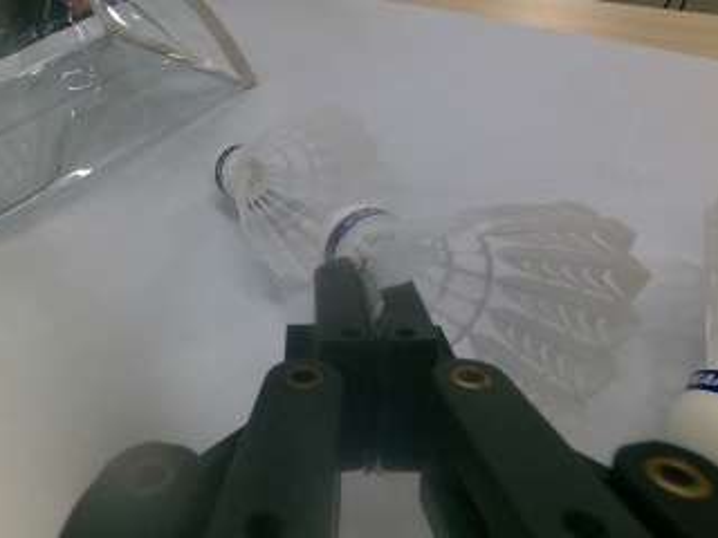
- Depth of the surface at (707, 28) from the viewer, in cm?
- Somewhere near 33.0 cm.
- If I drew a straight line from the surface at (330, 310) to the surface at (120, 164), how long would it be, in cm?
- About 22.5 cm apart.
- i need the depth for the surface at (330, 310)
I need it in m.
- Somewhere near 0.088 m.
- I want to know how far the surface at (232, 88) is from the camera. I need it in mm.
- The surface at (232, 88) sits about 304 mm away.
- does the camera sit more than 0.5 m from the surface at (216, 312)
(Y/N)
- N.
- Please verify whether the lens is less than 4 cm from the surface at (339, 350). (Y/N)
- N.
